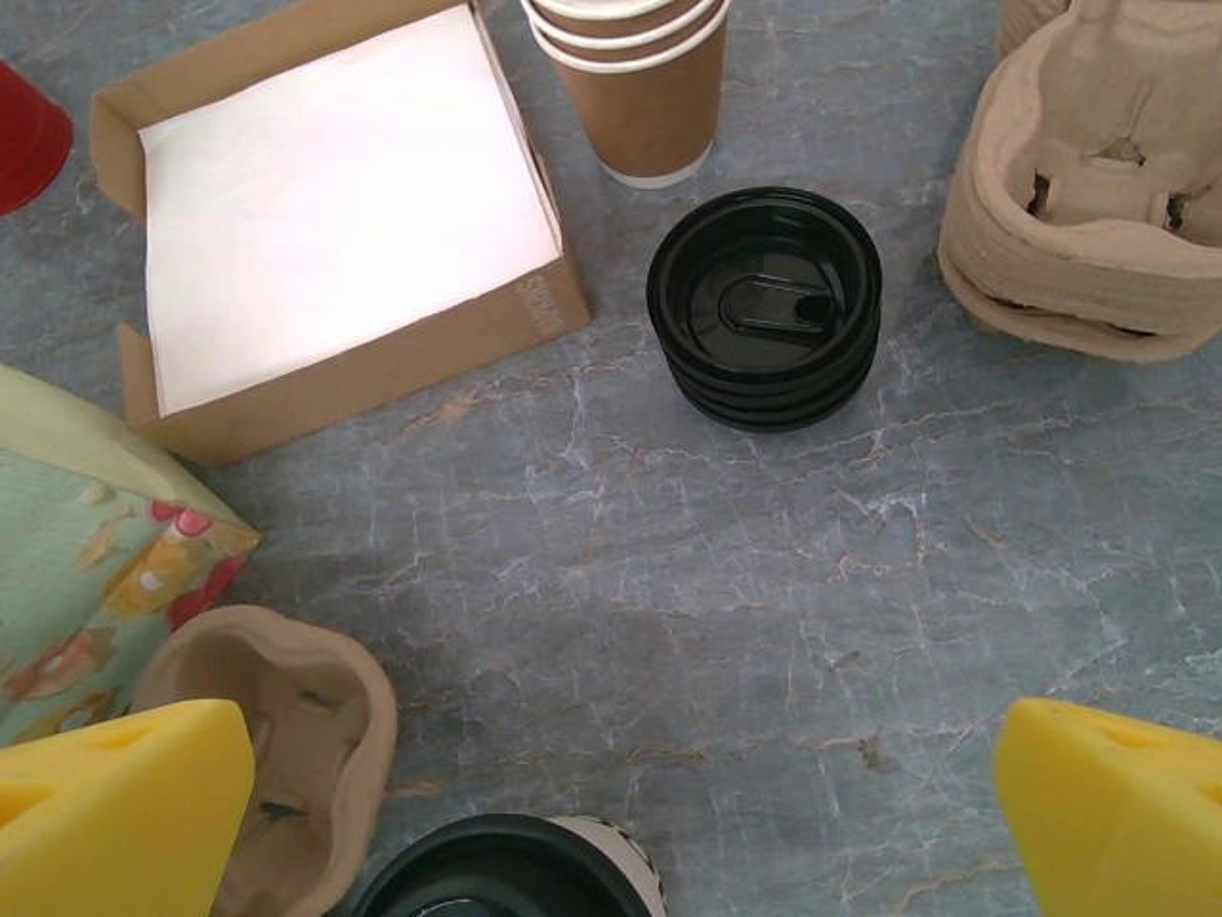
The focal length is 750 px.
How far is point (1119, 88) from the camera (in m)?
0.270
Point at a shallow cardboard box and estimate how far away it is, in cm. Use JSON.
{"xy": [531, 310], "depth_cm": 33.5}
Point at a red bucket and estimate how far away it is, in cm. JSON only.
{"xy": [35, 128], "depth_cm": 44.5}
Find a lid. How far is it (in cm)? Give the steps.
Position in the image: (766, 277)
Edge pixels: (648, 288), (881, 288)
Apparent size = 881 - 648 = 233 px
True size: about 8.9 cm
Depth = focal length * true size / apparent size = 750 * 8.9 / 233 = 28.6 cm
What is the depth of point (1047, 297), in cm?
25.9
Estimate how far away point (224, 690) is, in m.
0.311
